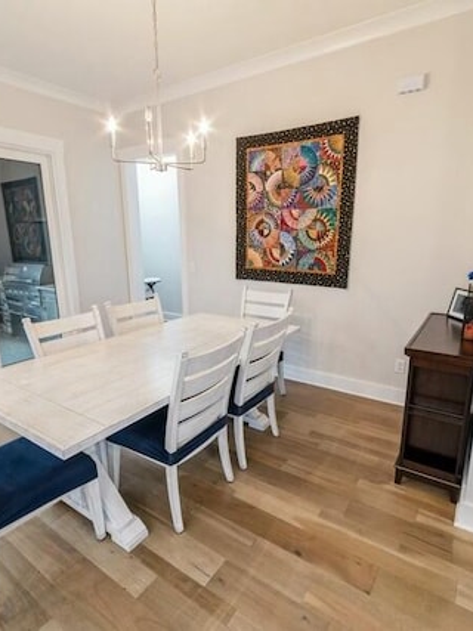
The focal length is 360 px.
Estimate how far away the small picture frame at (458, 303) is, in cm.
234.2
